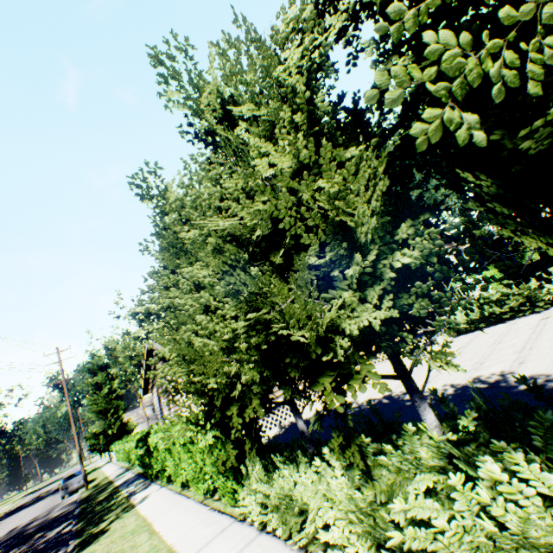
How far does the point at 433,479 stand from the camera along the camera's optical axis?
117 inches

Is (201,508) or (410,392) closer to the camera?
(410,392)

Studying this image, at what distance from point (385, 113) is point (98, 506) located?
1960 centimetres

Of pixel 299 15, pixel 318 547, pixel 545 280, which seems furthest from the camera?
pixel 318 547

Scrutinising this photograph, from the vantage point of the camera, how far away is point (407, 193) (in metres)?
4.13

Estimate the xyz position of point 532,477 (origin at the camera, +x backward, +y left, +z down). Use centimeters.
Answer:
(-212, -196, 154)

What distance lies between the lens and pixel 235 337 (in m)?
4.50

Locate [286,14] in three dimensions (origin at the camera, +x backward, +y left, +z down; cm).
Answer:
(-294, -11, -279)

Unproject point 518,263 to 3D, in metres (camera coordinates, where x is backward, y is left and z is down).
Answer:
(-1.63, -1.43, -0.08)

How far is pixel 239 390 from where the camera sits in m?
4.46

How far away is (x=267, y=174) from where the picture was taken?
10.5 feet

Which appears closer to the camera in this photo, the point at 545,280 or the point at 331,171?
the point at 545,280

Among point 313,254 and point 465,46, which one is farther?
point 313,254

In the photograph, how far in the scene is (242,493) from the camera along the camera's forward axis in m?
6.15

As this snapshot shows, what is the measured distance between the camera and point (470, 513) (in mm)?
2533

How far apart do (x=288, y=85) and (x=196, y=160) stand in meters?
1.24

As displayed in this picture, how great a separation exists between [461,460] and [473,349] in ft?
32.1

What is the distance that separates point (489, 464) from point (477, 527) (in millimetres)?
547

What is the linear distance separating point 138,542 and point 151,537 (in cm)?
41

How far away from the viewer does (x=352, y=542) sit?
339cm

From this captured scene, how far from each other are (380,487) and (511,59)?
154 inches

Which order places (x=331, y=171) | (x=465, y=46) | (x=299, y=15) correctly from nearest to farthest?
(x=465, y=46) < (x=331, y=171) < (x=299, y=15)

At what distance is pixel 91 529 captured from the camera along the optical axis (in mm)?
10398
